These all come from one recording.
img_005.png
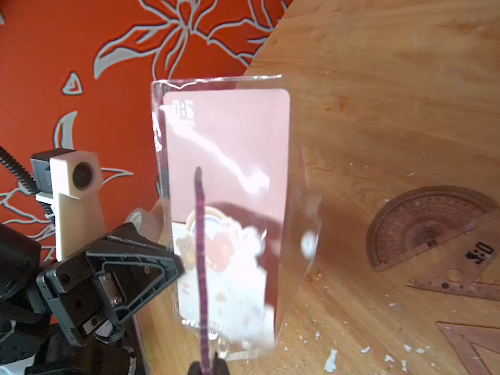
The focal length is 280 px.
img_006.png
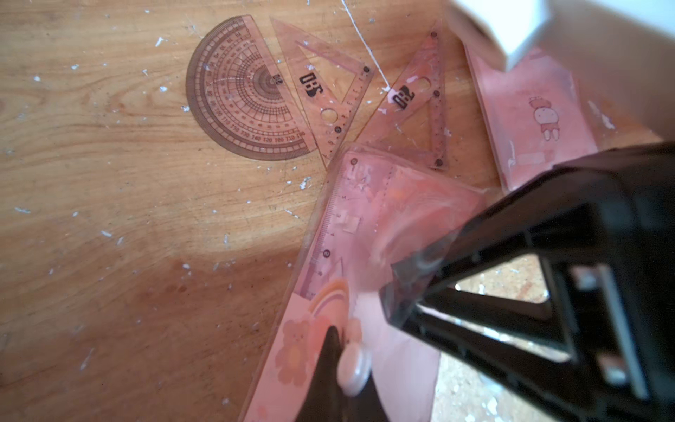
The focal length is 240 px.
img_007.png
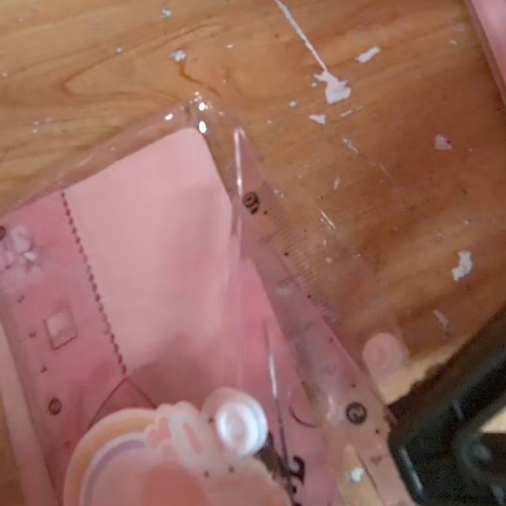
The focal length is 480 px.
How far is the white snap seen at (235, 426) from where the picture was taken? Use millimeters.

That's 125 mm.

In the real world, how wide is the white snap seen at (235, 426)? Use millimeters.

About 13 mm.

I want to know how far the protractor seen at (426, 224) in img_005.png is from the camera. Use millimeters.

Looks like 251 mm.

